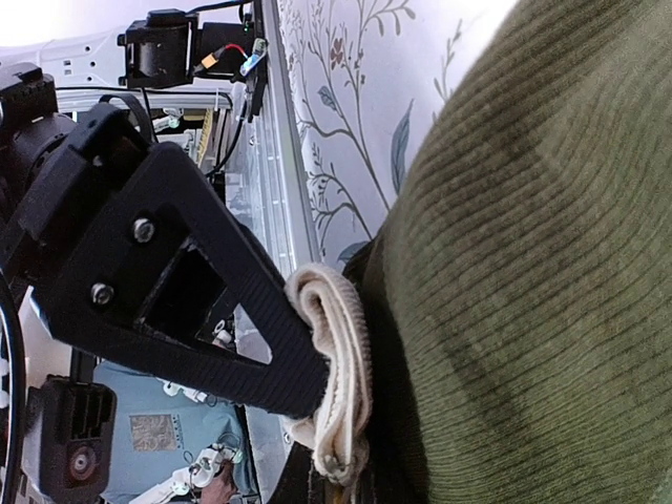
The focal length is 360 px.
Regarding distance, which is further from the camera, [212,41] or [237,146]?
[237,146]

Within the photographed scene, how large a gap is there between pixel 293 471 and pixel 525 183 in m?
0.068

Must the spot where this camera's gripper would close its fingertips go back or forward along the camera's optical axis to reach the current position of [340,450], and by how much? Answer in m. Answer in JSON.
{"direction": "back", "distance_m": 0.028}

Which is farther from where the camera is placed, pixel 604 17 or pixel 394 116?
pixel 394 116

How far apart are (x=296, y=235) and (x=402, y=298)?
158 millimetres

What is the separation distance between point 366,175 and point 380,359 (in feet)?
0.222

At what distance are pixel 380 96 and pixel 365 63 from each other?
0.065ft

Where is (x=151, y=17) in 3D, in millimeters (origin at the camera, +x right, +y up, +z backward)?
(-187, 233, -274)

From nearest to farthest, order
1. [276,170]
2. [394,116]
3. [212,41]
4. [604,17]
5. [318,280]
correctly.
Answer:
[604,17] < [318,280] < [394,116] < [276,170] < [212,41]

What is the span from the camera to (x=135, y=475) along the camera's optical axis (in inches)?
32.06

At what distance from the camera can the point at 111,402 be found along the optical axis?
11.9cm

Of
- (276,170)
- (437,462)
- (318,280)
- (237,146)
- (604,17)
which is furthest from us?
(237,146)

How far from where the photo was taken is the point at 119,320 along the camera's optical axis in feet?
0.280

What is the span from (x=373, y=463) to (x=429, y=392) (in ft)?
0.068

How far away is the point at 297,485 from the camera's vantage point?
2.37 inches

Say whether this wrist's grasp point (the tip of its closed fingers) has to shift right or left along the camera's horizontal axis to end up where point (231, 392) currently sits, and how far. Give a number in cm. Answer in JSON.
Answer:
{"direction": "left", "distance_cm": 2.8}

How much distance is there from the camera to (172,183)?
90 mm

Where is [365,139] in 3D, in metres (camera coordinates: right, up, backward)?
(0.010, 0.039, -0.122)

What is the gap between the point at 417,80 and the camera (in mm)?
90

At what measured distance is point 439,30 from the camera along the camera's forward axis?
0.079m

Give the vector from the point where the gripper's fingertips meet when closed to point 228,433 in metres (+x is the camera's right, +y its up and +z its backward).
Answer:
(-0.318, -0.480, -0.819)

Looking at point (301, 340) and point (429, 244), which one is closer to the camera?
point (429, 244)

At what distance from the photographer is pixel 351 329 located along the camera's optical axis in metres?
0.075

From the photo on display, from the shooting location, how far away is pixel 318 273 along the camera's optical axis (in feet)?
0.274

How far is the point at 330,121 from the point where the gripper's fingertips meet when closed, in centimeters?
12.7

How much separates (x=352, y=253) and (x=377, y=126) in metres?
0.049

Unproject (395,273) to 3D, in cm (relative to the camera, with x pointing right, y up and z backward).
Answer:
(1.2, -0.5, -7.2)
